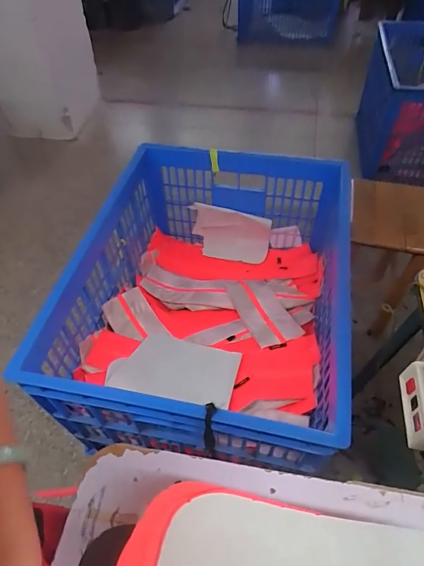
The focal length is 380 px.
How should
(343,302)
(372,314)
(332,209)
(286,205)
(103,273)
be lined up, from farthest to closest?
(372,314) → (286,205) → (332,209) → (103,273) → (343,302)

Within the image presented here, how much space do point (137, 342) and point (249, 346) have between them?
0.967 feet

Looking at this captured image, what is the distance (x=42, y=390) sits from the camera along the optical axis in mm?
692

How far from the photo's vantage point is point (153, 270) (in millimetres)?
1241

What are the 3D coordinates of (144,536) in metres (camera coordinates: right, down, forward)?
(-0.055, 0.205, 0.294)

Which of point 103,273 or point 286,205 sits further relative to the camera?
point 286,205

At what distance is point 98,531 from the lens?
380 millimetres

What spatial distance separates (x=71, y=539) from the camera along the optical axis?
372 mm

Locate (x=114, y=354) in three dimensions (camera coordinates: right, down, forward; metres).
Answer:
(-0.247, 0.181, 0.944)

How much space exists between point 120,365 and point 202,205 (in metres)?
0.587

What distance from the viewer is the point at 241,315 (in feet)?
3.661

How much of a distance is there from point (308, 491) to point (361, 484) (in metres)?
0.059

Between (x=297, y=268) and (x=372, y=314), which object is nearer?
(x=297, y=268)

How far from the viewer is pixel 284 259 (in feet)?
4.358

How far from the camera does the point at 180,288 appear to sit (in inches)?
47.97

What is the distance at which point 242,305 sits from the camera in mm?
1148

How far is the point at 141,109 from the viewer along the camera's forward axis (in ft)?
8.012

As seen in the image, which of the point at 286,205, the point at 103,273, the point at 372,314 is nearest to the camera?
the point at 103,273

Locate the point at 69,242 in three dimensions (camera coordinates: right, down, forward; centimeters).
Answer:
(-63.7, -18.0, 170.0)

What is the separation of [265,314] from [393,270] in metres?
0.523

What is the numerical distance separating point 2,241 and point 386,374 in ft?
5.348

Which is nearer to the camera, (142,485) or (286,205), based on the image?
(142,485)

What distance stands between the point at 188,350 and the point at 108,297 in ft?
0.876
